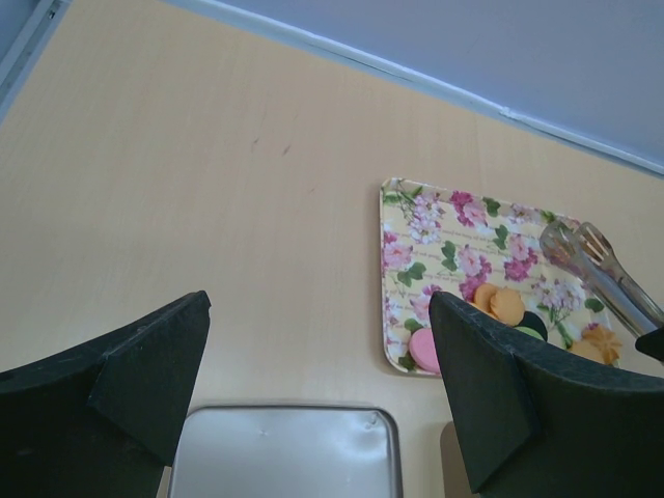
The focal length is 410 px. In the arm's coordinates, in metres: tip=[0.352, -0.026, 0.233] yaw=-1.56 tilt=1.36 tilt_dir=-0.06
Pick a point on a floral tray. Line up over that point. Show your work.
Floral tray: pixel (452, 241)
Where the gripper would land: (245, 387)
Gap right in the picture ≈ 0.217 m
Gap up in the picture ≈ 0.168 m
Picture right, in the arm's axes = (cos(yaw), sin(yaw)) = (cos(-1.56), sin(-1.56)) = (0.011, -1.000)
Picture up, in the arm's axes = (-sin(yaw), cos(yaw)) = (1.000, 0.011)
Move = gap right * picture right + gap up * picture up = 0.217 * (0.011, -1.000) + 0.168 * (1.000, 0.011) = (0.170, -0.215) m
Goal = tip + move = (0.352, -0.026) + (0.170, -0.215) = (0.522, -0.241) m
Length of the move = sqrt(0.170^2 + (-0.215)^2) = 0.274 m
Already lined up (within 0.02 m)? 0.274 >= 0.02, so no
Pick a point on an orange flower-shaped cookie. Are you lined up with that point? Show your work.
Orange flower-shaped cookie: pixel (598, 336)
Where the gripper would land: (245, 387)
Gap right in the picture ≈ 0.389 m
Gap up in the picture ≈ 0.068 m
Picture right, in the arm's axes = (cos(yaw), sin(yaw)) = (cos(-1.56), sin(-1.56)) = (0.011, -1.000)
Picture up, in the arm's axes = (-sin(yaw), cos(yaw)) = (1.000, 0.011)
Move = gap right * picture right + gap up * picture up = 0.389 * (0.011, -1.000) + 0.068 * (1.000, 0.011) = (0.072, -0.388) m
Goal = tip + move = (0.352, -0.026) + (0.072, -0.388) = (0.424, -0.414) m
Length of the move = sqrt(0.072^2 + (-0.388)^2) = 0.395 m
Lined up (within 0.02 m)? 0.395 >= 0.02, so no
